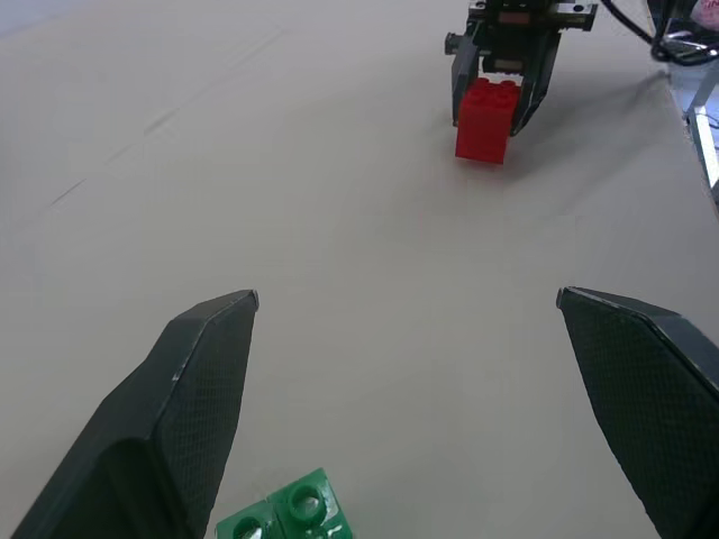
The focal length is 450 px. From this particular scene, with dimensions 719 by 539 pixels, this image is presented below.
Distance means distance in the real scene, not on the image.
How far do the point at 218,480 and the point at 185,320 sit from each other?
0.089ft

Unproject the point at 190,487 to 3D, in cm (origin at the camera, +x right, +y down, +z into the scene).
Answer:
(-2.5, 3.2, 6.4)

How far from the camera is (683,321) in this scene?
0.072m

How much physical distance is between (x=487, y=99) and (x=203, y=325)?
247 millimetres

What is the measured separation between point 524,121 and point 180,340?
0.272 meters

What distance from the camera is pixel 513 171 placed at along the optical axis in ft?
0.951

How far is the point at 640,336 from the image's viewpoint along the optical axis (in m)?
0.072

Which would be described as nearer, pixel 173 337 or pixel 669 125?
pixel 173 337

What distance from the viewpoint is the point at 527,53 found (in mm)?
277

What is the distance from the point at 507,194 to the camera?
10.73 inches

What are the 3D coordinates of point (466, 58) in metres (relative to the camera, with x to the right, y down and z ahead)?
(0.067, -0.134, 0.277)

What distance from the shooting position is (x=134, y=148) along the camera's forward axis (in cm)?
34.3

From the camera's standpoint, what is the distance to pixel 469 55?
278 millimetres

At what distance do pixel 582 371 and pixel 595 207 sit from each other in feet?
0.659

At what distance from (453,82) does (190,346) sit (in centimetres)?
26.3

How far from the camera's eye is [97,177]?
1.045 feet

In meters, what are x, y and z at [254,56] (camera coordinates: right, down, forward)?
(-0.109, -0.223, 0.457)

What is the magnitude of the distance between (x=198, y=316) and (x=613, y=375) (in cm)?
7.5

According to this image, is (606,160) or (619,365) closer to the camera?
(619,365)

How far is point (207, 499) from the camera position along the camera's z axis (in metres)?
0.069

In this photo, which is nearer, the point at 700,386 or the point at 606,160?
the point at 700,386
